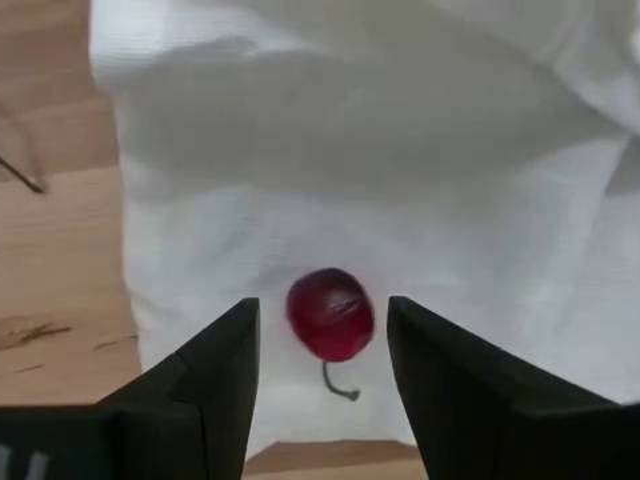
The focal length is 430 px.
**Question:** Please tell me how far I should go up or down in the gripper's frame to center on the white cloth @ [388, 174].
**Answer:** Move 34 mm up.

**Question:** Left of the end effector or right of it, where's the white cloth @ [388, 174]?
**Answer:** Right, I think.

